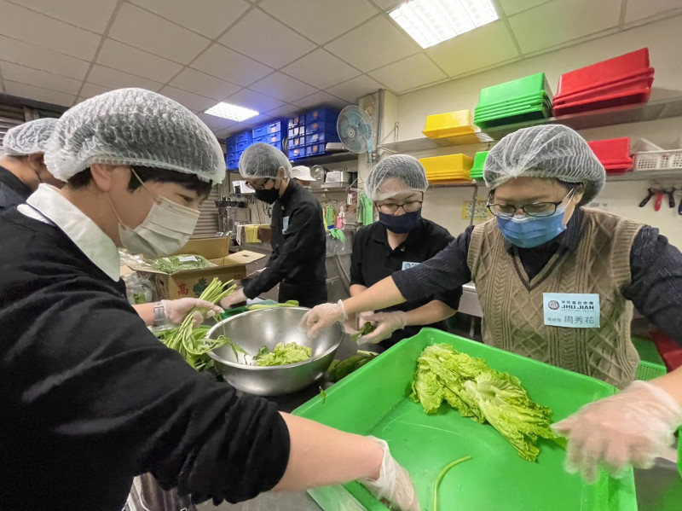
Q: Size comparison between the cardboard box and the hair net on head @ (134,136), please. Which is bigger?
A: The cardboard box.
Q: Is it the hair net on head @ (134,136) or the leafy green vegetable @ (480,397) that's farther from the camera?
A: The leafy green vegetable.
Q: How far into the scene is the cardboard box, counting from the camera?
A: 1308 millimetres.
